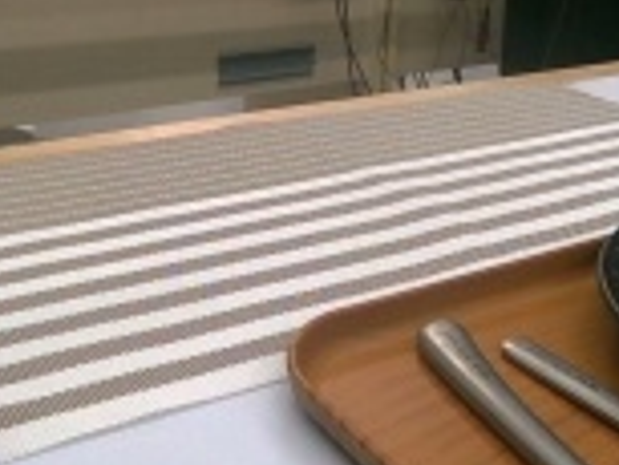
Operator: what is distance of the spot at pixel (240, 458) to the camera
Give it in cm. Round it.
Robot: 24 centimetres
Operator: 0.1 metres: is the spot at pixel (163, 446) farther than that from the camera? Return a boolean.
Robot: true
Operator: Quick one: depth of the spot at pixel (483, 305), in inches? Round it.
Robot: 12 inches
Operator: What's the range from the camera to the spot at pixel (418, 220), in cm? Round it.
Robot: 39 centimetres
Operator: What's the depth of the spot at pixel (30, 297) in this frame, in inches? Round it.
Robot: 12 inches
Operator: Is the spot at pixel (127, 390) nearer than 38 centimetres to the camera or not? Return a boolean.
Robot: true
